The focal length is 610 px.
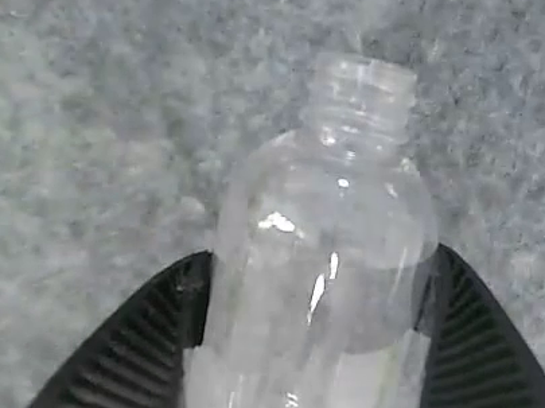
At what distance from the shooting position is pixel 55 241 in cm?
16.4

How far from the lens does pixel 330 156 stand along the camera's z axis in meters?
0.138

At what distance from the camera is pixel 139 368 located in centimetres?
10.0

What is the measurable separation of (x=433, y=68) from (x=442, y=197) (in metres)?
0.035

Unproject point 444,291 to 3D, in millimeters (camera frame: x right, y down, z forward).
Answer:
(33, 17, 117)

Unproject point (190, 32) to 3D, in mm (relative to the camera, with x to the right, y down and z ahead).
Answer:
(-20, -41, 146)

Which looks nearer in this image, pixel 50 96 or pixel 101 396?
pixel 101 396

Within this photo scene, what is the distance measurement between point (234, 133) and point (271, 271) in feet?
0.124

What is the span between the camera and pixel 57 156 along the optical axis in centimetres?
15.6

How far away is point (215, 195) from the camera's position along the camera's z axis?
161mm

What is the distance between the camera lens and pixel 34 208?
16.1 cm

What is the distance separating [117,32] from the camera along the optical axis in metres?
0.146

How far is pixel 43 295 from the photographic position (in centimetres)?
16.9

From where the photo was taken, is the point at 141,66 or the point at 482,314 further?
the point at 141,66

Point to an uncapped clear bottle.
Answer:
(333, 213)
